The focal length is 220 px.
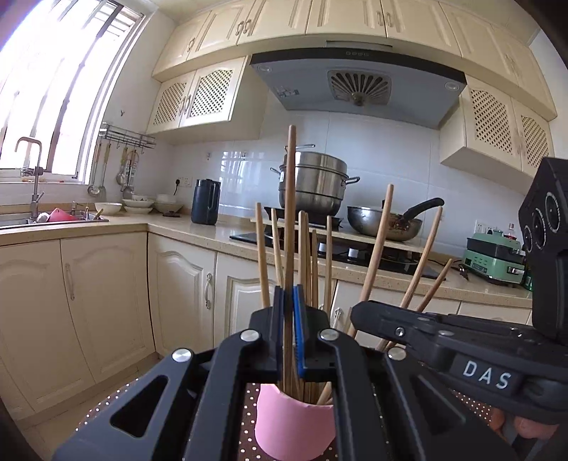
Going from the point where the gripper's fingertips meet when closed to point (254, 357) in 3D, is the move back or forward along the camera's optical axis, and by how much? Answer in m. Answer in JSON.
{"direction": "back", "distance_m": 0.059}

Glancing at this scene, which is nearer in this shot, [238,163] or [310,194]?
[310,194]

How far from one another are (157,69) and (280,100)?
3.067ft

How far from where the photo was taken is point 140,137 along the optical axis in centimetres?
110.3

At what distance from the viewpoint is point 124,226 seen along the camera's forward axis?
684 millimetres

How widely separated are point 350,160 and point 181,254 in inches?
36.20

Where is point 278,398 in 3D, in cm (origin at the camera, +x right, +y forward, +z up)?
(-0.5, 11.6, -10.7)

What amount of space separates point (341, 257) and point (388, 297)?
0.654 feet

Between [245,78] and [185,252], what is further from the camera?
[245,78]

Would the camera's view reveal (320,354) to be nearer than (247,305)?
Yes

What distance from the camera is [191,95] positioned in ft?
3.286

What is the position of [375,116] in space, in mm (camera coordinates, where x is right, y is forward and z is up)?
(487, 980, 653)

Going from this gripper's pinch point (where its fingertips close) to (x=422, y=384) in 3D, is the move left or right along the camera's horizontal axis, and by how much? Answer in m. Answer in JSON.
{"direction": "right", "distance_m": 0.044}

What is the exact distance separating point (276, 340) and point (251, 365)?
0.048 feet

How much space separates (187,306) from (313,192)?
2.155 feet

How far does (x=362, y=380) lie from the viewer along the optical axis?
0.176 feet

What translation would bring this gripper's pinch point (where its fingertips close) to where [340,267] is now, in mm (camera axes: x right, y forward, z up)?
(147, 439, -48)

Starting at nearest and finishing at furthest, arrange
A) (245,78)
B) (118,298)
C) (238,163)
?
(118,298), (245,78), (238,163)

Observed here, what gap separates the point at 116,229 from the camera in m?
0.651

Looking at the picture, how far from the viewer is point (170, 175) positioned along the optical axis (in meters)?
1.452

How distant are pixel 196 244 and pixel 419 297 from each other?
2.375 feet

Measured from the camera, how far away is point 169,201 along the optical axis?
4.328 ft

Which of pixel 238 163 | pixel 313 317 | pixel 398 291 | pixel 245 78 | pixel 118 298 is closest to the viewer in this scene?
pixel 313 317

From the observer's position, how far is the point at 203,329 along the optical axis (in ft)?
2.503

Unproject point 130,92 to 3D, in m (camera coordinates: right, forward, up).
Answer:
(-0.996, 0.896, 0.927)

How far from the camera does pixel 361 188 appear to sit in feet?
3.469

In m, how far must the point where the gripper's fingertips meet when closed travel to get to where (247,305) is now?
0.596
